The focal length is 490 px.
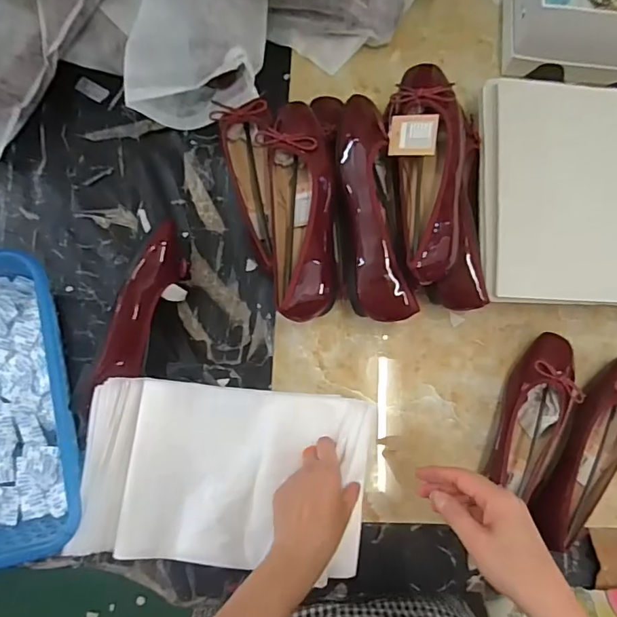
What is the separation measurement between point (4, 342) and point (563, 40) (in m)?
0.78

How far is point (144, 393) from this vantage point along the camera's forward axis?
0.57 meters

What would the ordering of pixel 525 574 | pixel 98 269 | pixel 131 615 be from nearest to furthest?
pixel 525 574 < pixel 98 269 < pixel 131 615

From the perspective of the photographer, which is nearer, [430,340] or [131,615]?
[430,340]

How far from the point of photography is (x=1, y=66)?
0.65 m

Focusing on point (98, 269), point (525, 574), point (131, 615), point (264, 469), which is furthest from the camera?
point (131, 615)

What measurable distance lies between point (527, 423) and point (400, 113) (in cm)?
39.7

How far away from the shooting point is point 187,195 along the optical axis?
672 millimetres

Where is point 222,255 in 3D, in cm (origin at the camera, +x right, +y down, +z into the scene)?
(-10.8, -6.6, 66.1)

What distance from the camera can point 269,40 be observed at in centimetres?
66.6

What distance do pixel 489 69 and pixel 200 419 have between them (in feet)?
1.94

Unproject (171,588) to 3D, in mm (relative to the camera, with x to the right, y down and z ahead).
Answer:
(-162, 335, 575)

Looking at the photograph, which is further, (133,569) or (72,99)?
(72,99)

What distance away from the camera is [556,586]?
13.13 inches

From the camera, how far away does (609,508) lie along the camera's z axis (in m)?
0.57

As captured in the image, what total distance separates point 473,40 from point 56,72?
55.2cm

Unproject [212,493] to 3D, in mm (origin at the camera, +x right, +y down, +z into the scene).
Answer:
(-108, 214, 557)

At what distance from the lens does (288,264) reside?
55.4cm

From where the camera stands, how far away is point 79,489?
55.3 centimetres

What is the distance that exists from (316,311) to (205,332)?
0.547 ft

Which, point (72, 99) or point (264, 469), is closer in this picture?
point (264, 469)

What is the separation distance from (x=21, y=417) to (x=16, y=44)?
435 millimetres

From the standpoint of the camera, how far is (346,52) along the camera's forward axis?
26.14 inches
